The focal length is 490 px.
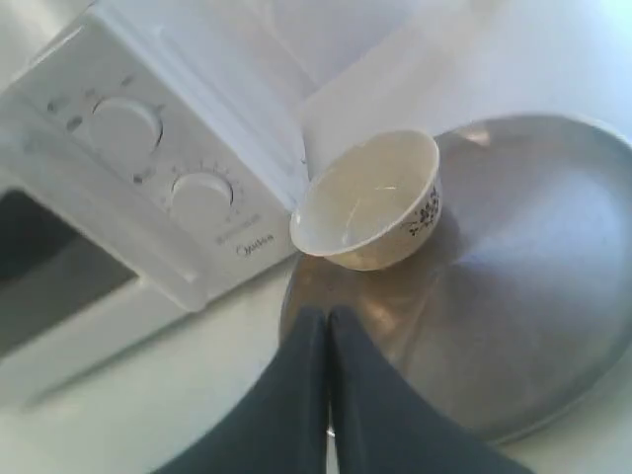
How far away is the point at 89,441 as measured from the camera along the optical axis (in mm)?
387

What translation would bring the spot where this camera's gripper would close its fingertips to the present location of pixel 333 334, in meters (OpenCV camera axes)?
(0.002, -0.009, -0.019)

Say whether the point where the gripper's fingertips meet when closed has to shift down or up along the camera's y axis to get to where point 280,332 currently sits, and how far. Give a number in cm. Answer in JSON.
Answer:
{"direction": "down", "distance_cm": 5.5}

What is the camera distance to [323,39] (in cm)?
70.9

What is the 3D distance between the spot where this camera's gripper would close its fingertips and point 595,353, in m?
0.181

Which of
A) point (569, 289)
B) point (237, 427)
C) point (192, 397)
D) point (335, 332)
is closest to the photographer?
point (237, 427)

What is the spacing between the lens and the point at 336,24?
699 millimetres

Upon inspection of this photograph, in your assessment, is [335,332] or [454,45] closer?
[335,332]

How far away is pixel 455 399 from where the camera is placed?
0.255 m

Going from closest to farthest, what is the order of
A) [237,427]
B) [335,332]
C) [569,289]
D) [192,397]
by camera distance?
[237,427] → [335,332] → [569,289] → [192,397]

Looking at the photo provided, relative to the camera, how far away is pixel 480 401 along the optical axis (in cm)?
24.9

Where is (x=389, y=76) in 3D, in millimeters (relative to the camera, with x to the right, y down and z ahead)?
(94, -173, 615)

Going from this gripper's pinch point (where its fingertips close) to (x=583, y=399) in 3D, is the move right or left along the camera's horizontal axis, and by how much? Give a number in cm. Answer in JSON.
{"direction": "right", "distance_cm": 12.2}

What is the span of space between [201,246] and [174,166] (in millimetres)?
80

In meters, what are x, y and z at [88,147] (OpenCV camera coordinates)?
(-0.163, -0.047, 0.353)

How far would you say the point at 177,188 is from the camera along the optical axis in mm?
370

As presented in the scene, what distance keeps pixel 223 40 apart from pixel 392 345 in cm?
36.3

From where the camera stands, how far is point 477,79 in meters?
0.494

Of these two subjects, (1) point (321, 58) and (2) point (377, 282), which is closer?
(2) point (377, 282)

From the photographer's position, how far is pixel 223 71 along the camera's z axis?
439mm

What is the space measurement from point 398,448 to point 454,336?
234 millimetres

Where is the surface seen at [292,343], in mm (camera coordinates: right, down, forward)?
(-4, 26, 97)

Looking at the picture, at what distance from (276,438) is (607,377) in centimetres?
22.2

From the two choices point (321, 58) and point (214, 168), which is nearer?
point (214, 168)

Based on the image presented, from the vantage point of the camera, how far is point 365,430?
0.068 meters

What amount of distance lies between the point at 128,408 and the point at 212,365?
0.262 feet

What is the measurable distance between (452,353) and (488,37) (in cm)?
40.6
